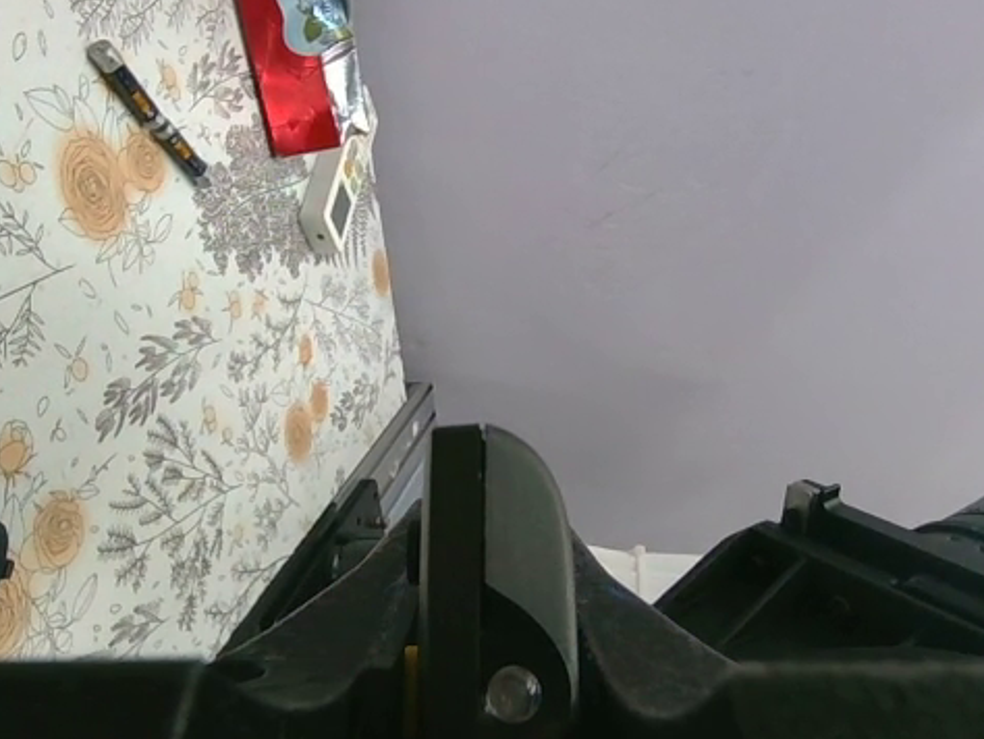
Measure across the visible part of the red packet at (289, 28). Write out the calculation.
True span ≈ 6.4 cm
Edge pixels: (244, 38), (348, 17)
Span in pixels = √((348 − 244)² + (38 − 17)²) = 106 px
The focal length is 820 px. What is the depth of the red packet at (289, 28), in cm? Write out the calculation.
Distance = focal length × true span / span in pixels = 820 × 6.4 / 106 = 49.5 cm
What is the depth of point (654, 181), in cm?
69.8
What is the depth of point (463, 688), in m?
0.072
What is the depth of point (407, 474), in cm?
75.4
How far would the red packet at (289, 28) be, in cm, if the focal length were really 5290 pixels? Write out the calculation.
Distance = focal length × true span / span in pixels = 5290 × 6.4 / 106 = 319.4 cm
